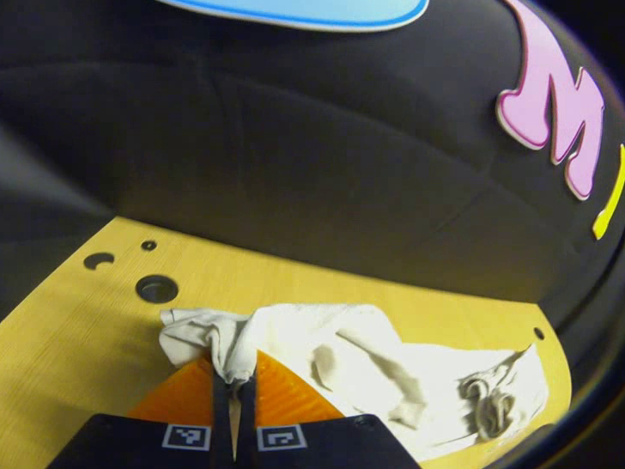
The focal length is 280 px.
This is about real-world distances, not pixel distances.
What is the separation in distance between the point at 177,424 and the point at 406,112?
303 millimetres

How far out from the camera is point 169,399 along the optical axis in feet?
0.25

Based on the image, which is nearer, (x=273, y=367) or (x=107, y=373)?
(x=273, y=367)

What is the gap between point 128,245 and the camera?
33.9 centimetres

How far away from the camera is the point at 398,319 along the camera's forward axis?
0.40 m

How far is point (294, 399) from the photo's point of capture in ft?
0.29

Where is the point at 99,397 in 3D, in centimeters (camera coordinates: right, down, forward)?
(-16.5, 16.5, 14.0)

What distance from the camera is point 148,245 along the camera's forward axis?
1.169 ft

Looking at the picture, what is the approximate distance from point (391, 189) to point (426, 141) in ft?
0.26

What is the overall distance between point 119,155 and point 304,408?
0.35 m

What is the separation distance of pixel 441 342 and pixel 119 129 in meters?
0.56

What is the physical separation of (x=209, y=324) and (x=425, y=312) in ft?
1.35

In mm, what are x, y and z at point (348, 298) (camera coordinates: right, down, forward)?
(59, 109, 410)

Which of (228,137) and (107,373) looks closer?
(107,373)

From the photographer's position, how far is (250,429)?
6.6 centimetres

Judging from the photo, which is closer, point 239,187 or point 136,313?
point 136,313

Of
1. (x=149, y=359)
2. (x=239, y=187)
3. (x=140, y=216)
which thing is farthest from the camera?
(x=140, y=216)

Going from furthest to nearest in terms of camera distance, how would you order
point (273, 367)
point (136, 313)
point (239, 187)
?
point (239, 187) > point (136, 313) > point (273, 367)

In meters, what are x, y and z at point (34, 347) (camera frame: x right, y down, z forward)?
(-0.250, 0.132, 0.136)

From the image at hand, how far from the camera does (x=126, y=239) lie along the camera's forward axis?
13.72 inches

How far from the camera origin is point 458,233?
1.211ft

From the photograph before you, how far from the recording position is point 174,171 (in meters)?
0.29

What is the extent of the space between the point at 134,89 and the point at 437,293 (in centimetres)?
59.9
